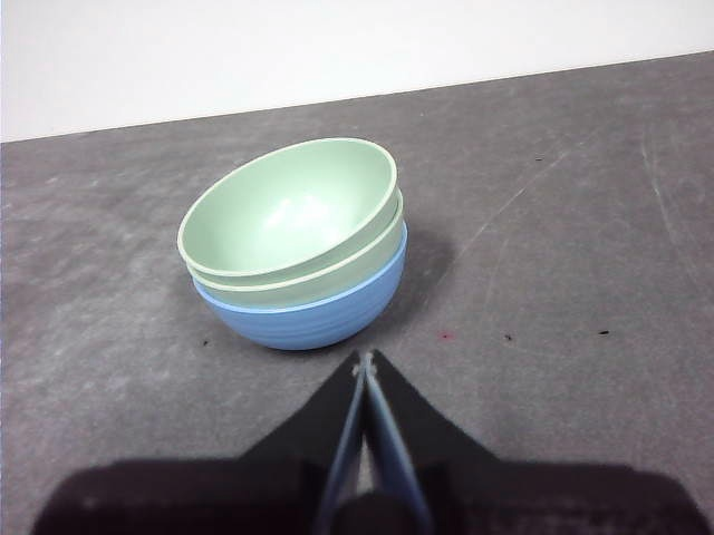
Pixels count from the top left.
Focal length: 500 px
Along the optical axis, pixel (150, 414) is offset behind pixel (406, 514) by 214 millimetres.
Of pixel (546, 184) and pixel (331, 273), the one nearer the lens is pixel (331, 273).
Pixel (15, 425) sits 303 millimetres from the camera.
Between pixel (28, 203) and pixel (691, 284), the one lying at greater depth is pixel (28, 203).
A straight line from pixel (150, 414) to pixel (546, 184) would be 357 millimetres long.
